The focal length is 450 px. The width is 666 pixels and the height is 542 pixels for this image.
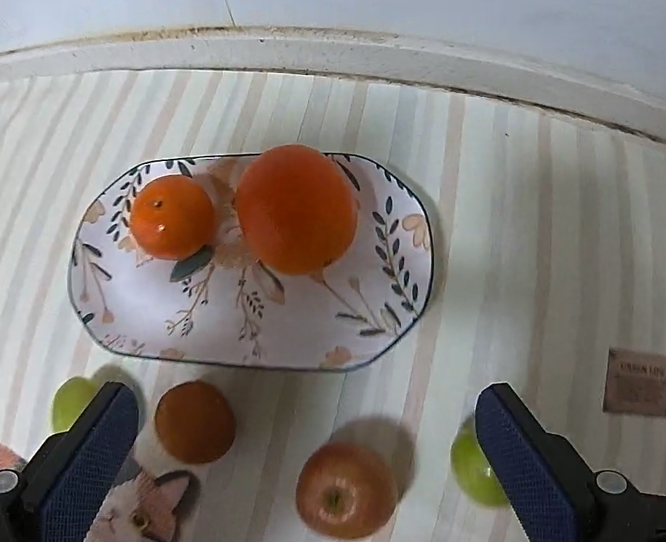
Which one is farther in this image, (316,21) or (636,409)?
(316,21)

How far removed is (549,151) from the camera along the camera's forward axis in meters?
0.34

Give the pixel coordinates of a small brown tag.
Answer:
(640,381)

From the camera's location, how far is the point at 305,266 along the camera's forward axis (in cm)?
28.1

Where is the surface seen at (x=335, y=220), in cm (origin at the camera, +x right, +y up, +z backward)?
(0.1, 3.0, -27.0)

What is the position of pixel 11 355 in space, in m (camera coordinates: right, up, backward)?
(-0.288, -0.079, -0.326)

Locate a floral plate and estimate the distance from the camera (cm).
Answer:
[177, 330], 31.2 cm

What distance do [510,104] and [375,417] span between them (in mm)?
287

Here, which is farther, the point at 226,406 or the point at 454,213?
the point at 454,213

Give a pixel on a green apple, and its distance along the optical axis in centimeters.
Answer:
(72, 401), 26.6 centimeters

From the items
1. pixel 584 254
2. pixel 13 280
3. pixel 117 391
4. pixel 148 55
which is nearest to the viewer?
pixel 117 391

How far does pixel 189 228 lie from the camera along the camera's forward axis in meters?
0.30

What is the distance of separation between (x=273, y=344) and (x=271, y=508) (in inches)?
4.62

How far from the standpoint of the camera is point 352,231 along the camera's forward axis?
28.5 centimetres

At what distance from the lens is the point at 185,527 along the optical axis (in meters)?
0.28

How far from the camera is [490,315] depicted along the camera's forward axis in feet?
1.02

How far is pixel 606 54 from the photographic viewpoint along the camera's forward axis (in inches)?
11.36

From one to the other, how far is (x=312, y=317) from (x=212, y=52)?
10.39 inches

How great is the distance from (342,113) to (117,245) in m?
0.22

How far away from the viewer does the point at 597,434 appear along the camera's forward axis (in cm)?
27.6

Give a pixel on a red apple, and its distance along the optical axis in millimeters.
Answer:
[345, 490], 229 millimeters

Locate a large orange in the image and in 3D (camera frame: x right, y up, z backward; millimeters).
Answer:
(295, 207), at (-22, 37, -263)
